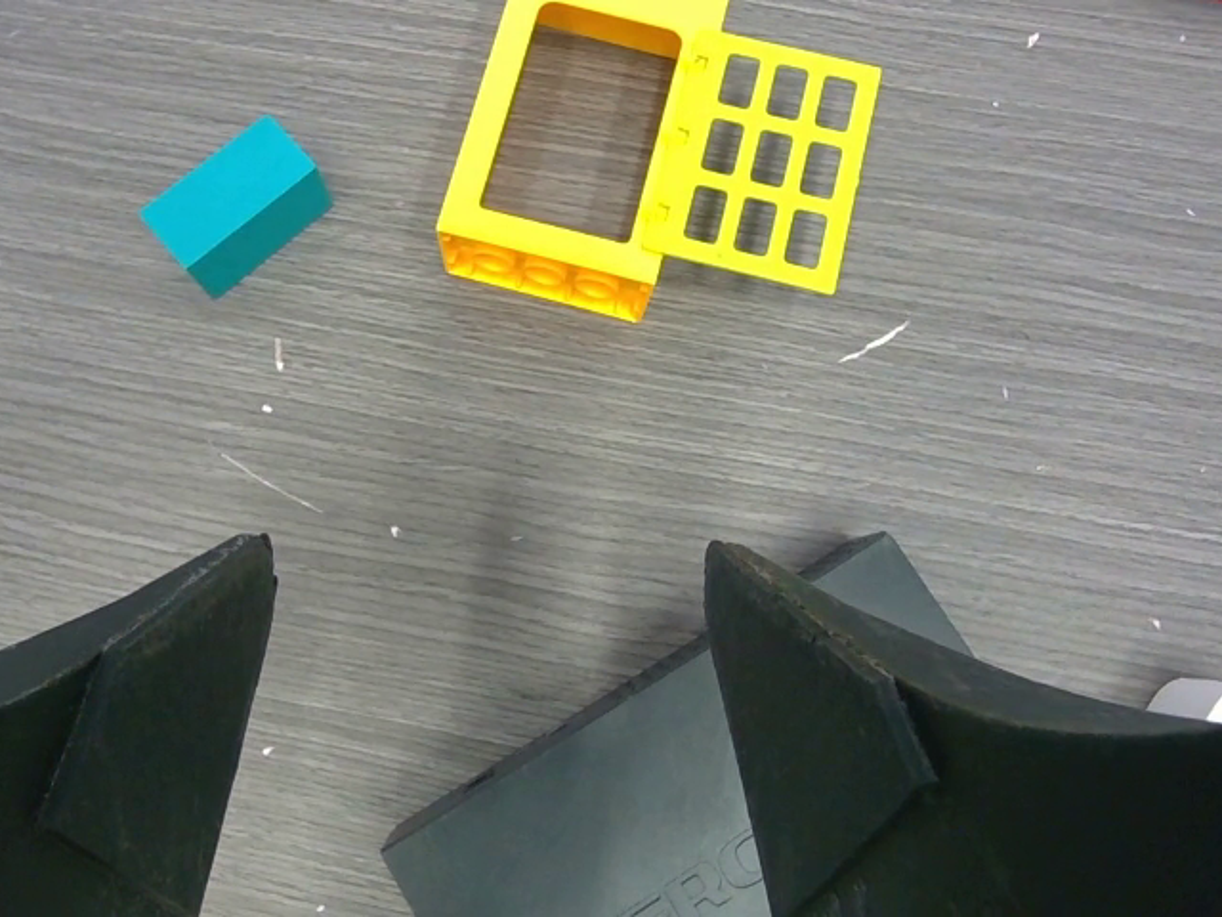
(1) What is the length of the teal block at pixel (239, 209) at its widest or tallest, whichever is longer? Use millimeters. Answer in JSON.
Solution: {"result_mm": 49}
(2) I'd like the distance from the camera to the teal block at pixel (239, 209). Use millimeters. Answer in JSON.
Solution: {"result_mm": 242}
